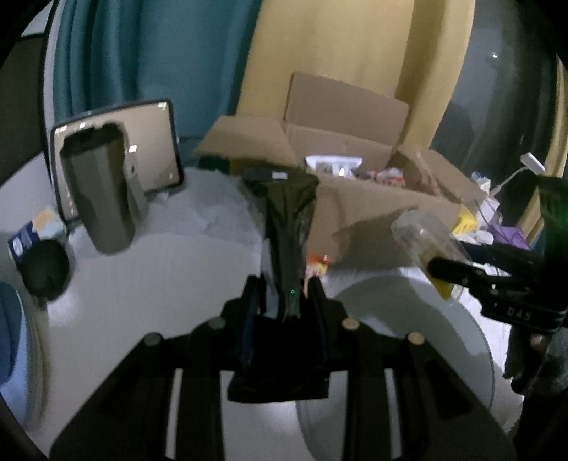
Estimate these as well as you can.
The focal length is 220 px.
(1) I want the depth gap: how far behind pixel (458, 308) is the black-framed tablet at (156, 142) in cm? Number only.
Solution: 6
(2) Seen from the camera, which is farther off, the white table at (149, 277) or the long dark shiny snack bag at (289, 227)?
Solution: white table
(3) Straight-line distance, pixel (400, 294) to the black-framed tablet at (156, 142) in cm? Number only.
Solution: 46
